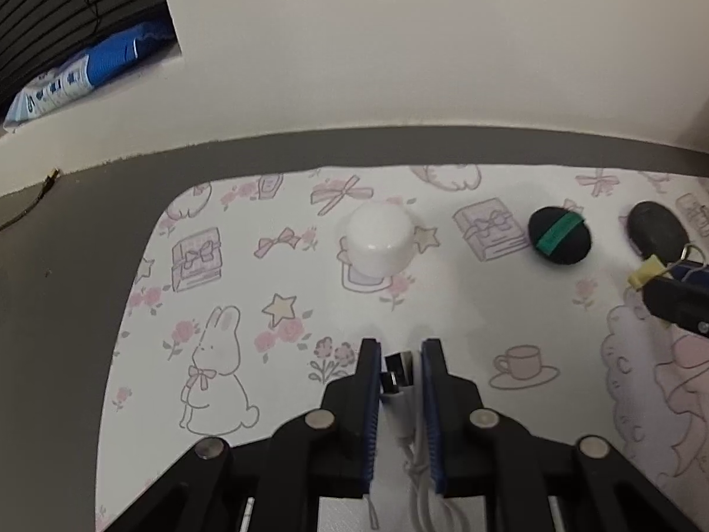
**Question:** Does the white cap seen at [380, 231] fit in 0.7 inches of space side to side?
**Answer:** Nope

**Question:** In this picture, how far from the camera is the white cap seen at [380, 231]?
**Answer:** That's 17.7 centimeters.

